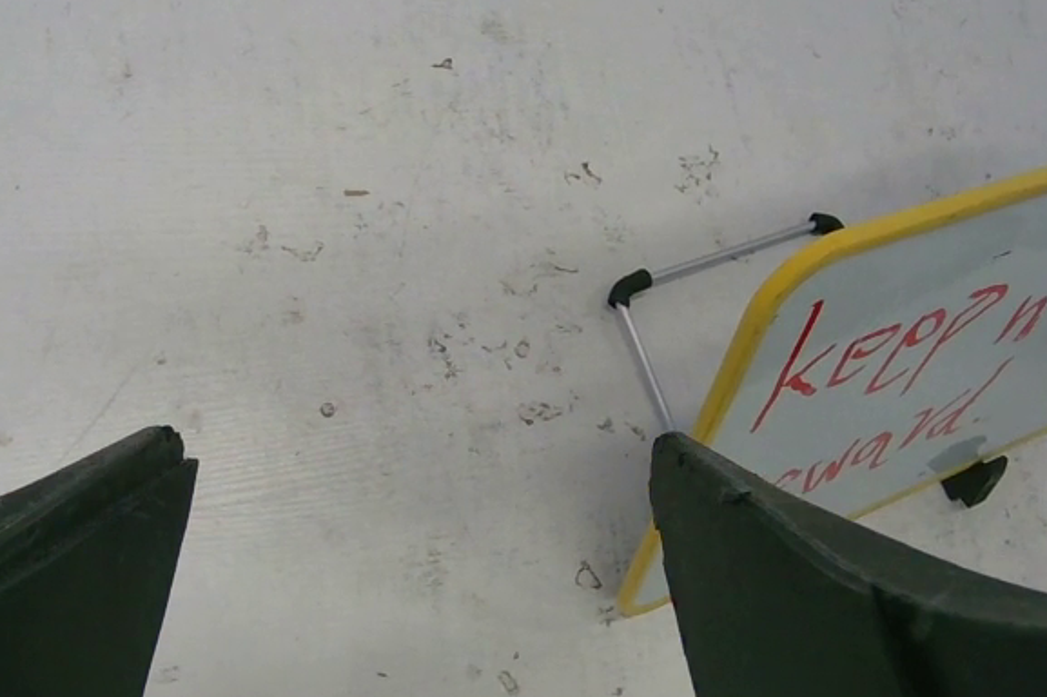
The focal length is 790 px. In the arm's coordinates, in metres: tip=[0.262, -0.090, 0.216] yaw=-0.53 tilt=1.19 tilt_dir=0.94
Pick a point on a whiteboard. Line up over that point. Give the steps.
Whiteboard: at (962, 318)
Going straight down, the gripper lands at: (322, 527)
Error right in the picture ≈ 0.189 m
Error up in the picture ≈ 0.059 m
Picture right, in the arm's axes = (cos(yaw), sin(yaw)) = (cos(-0.53), sin(-0.53)) = (0.863, -0.506)
Picture up, in the arm's axes = (-sin(yaw), cos(yaw)) = (0.506, 0.863)
Move = error right · picture right + error up · picture up = 0.189 · (0.863, -0.506) + 0.059 · (0.506, 0.863) = (0.193, -0.045) m
Target = tip + move = (0.262, -0.090) + (0.193, -0.045) = (0.455, -0.135) m
Length of the move = √(0.193² + (-0.045)²) = 0.198 m
Lined up already (within 0.02 m)? 0.198 ≥ 0.02, so no
